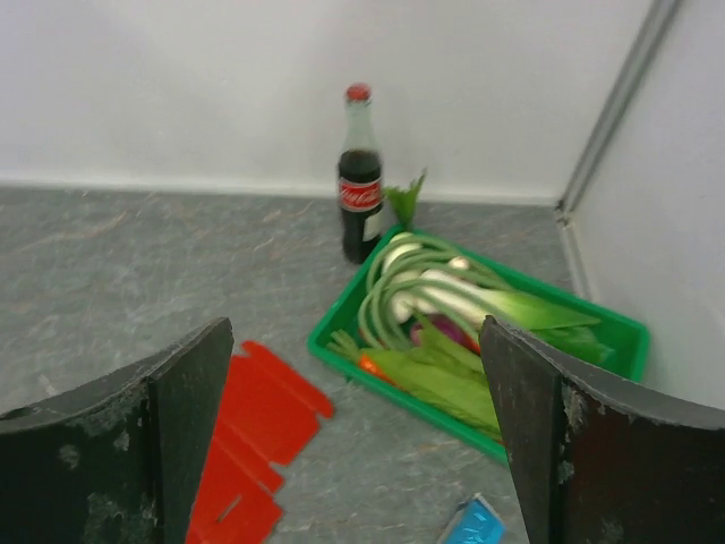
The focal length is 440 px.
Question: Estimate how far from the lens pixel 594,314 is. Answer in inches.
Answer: 22.4 in

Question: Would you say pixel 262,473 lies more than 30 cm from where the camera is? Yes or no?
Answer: yes

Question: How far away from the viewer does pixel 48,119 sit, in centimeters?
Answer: 74.6 cm

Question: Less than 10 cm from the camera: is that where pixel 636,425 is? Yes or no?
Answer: yes

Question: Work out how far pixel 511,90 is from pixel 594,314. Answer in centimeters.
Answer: 34.5 cm

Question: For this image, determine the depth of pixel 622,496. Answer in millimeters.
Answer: 71 mm

